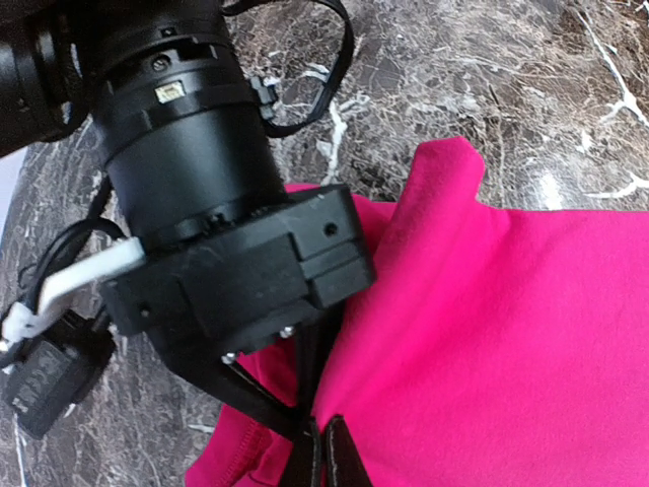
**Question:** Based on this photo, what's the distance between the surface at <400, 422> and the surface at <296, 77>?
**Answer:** 218 millimetres.

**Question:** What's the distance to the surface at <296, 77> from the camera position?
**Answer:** 225 millimetres.

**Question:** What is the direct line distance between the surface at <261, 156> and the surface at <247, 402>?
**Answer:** 82 millimetres.

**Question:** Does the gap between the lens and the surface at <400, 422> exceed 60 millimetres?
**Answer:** Yes.

